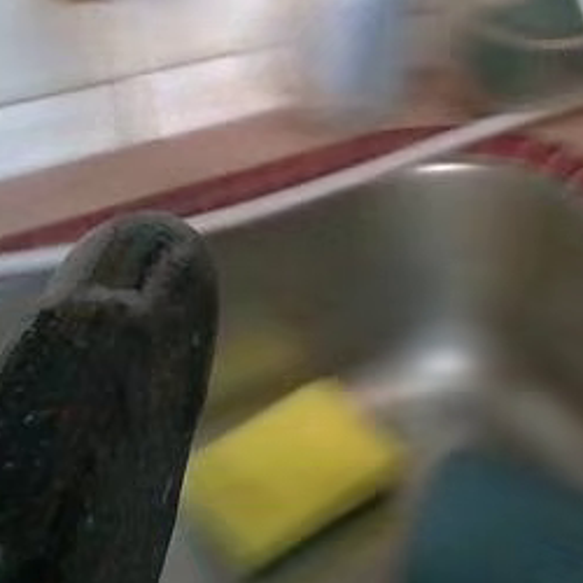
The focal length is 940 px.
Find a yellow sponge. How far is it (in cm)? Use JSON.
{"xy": [294, 467], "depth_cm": 46.1}
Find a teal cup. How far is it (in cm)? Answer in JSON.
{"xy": [528, 577], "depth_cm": 35.5}
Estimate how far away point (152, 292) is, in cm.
8.2
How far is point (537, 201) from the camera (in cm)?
46.3
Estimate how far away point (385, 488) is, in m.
0.47
